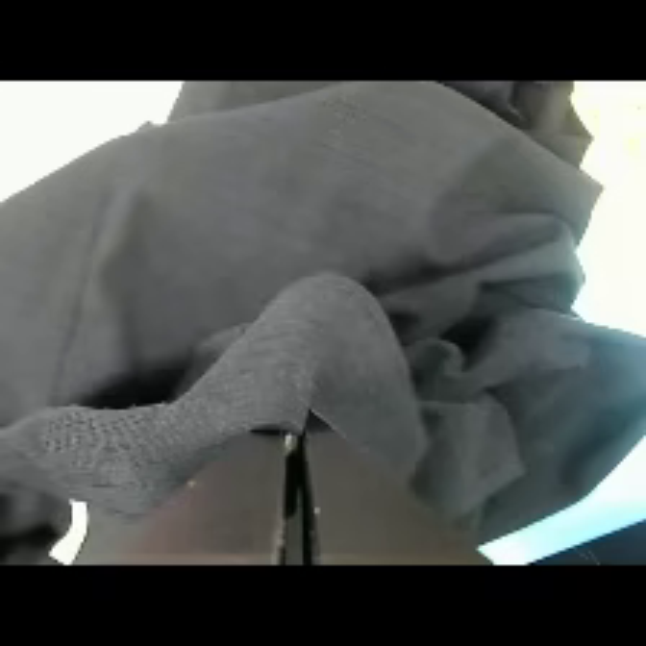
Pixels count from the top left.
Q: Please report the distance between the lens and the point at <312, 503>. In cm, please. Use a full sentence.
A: The photo places the point at <312, 503> at a depth of 11.9 centimeters.
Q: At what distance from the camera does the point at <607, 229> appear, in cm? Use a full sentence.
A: In this image, the depth of the point at <607, 229> is roughly 36.4 centimeters.
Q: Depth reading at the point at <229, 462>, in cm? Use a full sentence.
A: Seen from the camera, the point at <229, 462> lies at a depth of 13.2 centimeters.
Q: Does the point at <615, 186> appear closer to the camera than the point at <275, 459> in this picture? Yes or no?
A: no
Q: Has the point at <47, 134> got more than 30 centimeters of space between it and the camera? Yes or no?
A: yes
